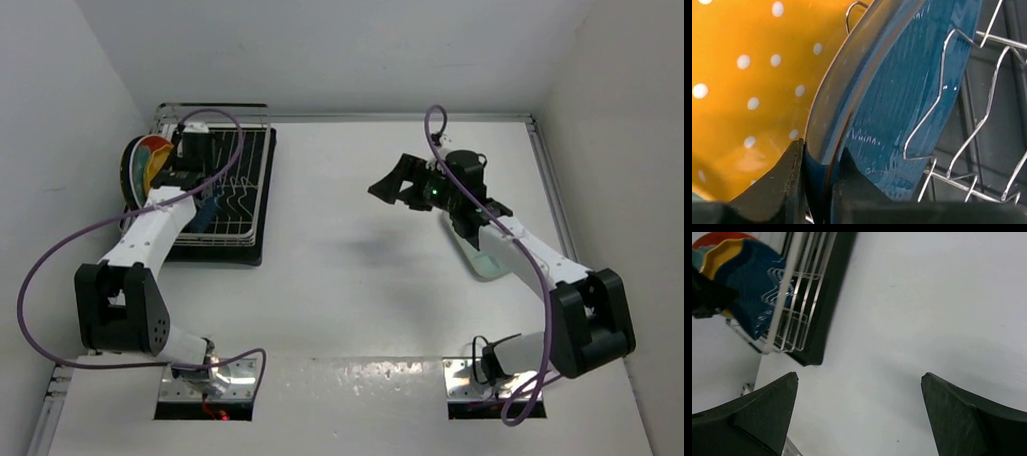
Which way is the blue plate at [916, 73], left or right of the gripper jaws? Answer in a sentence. Pretty sure it's right.
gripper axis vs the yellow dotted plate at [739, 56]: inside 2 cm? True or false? false
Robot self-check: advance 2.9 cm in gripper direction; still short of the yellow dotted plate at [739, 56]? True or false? true
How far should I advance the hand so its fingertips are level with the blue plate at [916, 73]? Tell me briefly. Looks like 4.8 cm.
